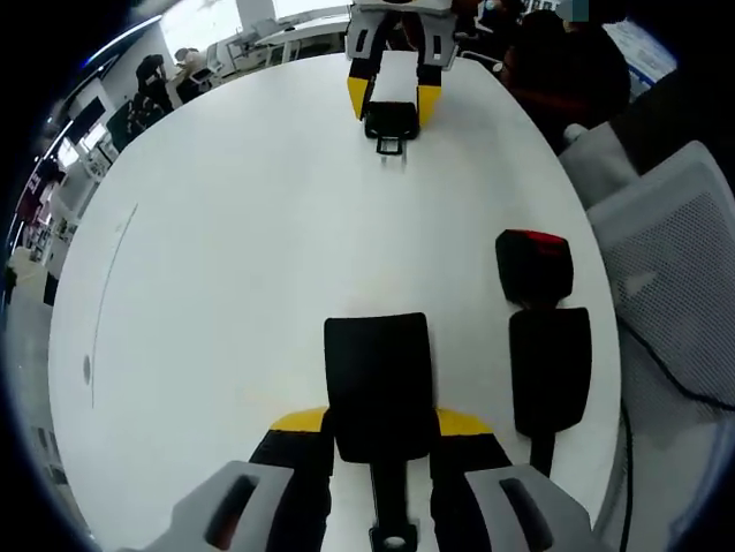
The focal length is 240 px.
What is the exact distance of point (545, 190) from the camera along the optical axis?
0.177 meters

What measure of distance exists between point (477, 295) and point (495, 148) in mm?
168

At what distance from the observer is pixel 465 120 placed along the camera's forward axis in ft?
0.729

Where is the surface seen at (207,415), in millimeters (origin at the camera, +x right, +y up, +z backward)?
(-114, -95, -124)

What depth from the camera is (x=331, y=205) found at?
0.179 metres

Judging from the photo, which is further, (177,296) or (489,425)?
(177,296)

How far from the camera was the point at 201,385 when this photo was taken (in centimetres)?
13.2

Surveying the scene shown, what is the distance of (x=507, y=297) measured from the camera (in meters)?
0.139

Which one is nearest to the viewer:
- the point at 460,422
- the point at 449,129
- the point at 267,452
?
the point at 267,452

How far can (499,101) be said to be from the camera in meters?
0.249

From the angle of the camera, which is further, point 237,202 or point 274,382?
point 237,202

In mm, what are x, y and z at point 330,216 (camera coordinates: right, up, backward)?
(-28, 44, -175)

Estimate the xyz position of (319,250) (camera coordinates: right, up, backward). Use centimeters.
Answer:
(-3.3, 1.7, -16.4)

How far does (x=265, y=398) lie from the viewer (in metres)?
0.128

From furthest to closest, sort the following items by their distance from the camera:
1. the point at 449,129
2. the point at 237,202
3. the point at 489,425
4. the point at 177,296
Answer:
the point at 449,129, the point at 237,202, the point at 177,296, the point at 489,425

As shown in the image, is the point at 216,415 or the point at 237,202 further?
the point at 237,202

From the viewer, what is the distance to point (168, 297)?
0.161m

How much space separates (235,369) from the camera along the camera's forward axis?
0.136 m

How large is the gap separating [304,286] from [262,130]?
221mm

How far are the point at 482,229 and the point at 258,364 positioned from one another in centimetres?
17.9

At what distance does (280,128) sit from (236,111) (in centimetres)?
14.8

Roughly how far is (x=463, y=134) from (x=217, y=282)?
0.267 m

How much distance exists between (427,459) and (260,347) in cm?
12.3
